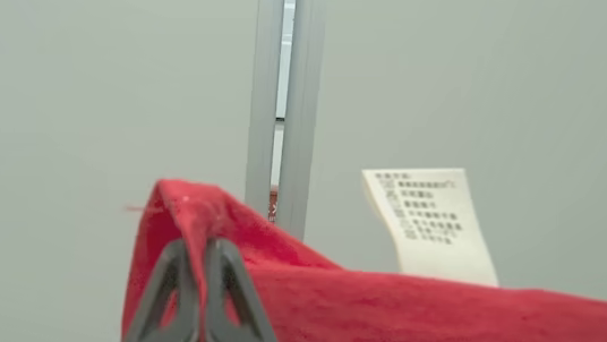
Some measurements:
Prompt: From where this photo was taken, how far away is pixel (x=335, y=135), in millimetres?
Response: 708 mm

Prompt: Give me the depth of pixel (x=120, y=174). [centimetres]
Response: 62.5 cm

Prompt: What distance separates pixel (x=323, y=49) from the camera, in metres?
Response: 0.695 m

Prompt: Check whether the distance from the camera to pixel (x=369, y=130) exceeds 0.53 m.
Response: yes

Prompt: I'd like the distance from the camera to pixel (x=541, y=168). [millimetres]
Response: 799 mm

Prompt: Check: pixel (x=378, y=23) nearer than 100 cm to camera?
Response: yes

